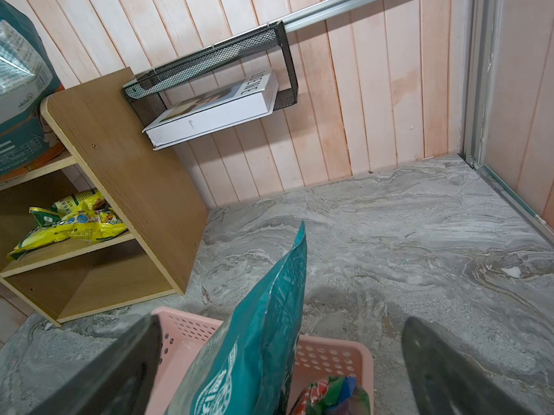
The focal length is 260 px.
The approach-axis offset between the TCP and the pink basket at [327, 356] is 13.2 centimetres.
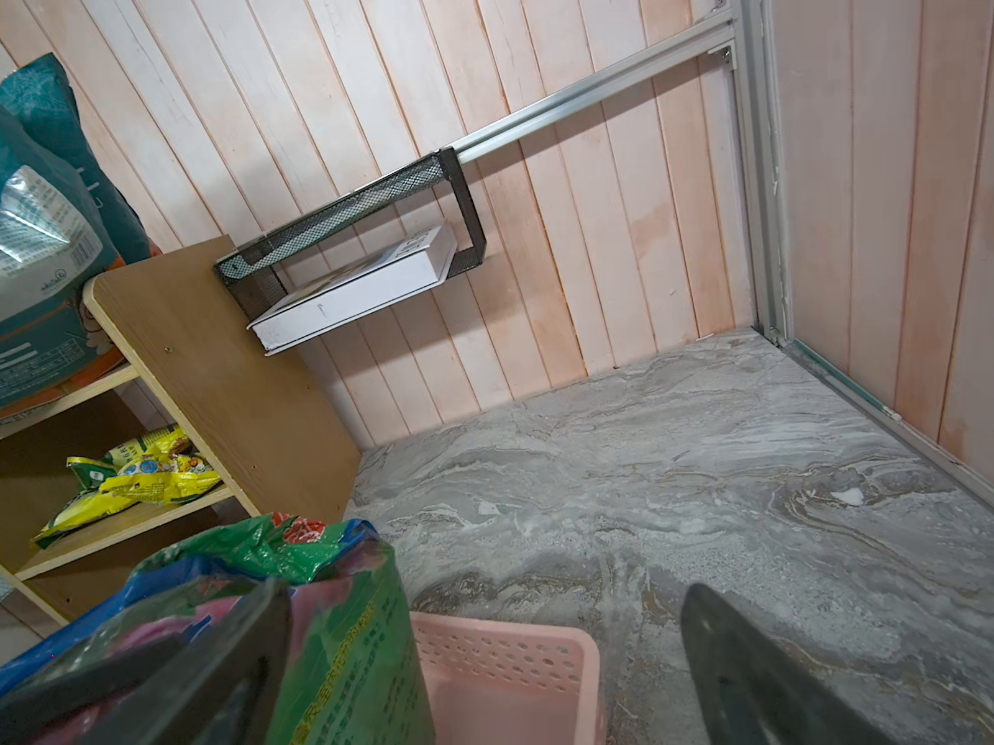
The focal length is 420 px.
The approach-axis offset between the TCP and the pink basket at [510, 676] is 12.9 centimetres.
